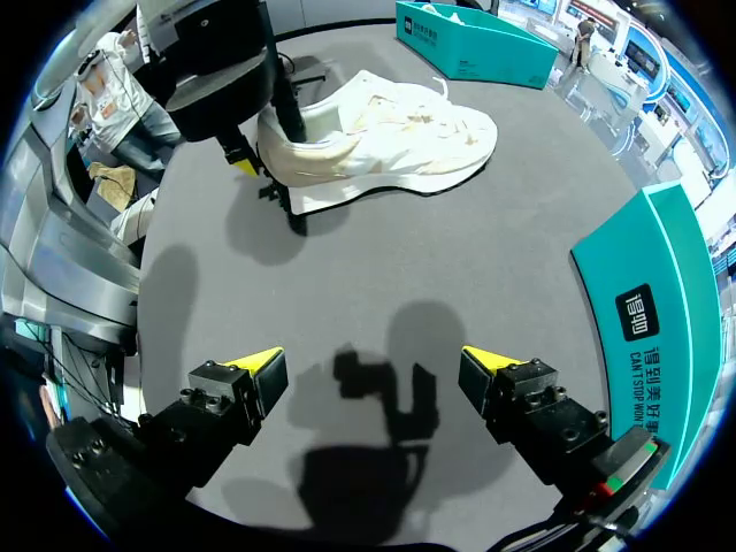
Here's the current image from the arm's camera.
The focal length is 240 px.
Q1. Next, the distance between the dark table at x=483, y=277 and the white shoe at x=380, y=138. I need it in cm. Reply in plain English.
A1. Looks like 17.2cm.

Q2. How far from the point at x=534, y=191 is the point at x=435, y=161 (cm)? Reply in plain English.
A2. Somewhere around 16.0cm.

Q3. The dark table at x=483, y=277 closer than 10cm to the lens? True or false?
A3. False

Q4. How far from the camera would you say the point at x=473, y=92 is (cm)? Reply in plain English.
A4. The camera is 36.7cm from the point at x=473, y=92.

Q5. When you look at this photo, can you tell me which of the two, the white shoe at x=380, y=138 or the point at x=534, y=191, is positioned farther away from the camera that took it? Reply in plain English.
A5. the point at x=534, y=191

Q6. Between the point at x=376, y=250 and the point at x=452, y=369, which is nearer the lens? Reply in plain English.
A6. Closer: the point at x=452, y=369

